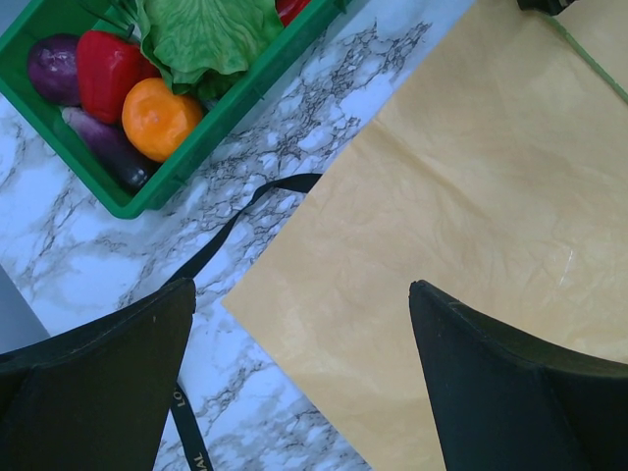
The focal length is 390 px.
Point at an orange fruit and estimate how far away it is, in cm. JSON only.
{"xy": [160, 118], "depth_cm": 37.3}
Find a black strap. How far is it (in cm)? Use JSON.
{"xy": [301, 182], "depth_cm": 40.7}
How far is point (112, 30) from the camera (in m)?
0.435
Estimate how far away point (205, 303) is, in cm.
41.8
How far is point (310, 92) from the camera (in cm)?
41.1
